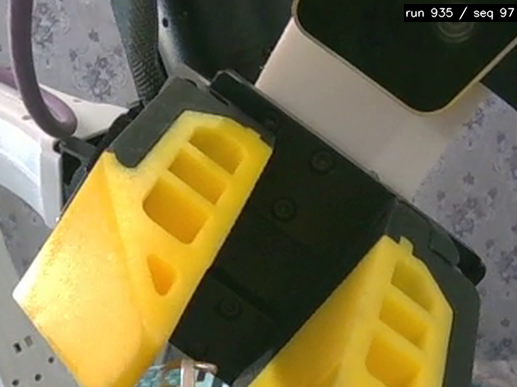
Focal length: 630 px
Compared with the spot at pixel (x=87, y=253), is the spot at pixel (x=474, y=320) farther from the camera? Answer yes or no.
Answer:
yes
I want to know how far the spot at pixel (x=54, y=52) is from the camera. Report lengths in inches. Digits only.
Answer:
28
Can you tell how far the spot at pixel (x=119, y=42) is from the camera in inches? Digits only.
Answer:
27
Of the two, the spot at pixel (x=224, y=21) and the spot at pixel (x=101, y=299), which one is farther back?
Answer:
spot at pixel (x=224, y=21)
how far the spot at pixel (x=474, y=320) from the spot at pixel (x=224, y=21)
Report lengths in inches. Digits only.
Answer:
5
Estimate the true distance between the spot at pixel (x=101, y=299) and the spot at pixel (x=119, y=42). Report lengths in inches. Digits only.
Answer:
25
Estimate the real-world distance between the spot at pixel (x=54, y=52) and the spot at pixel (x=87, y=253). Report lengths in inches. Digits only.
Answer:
26
